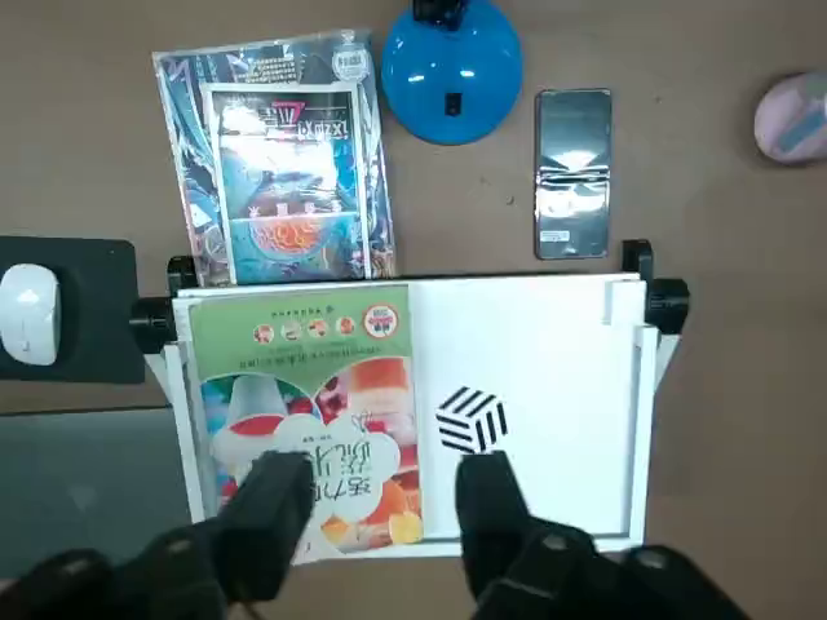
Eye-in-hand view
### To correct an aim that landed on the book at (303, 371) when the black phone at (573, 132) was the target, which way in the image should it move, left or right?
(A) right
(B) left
A

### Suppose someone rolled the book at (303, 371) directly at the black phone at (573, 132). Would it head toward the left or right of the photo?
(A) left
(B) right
B

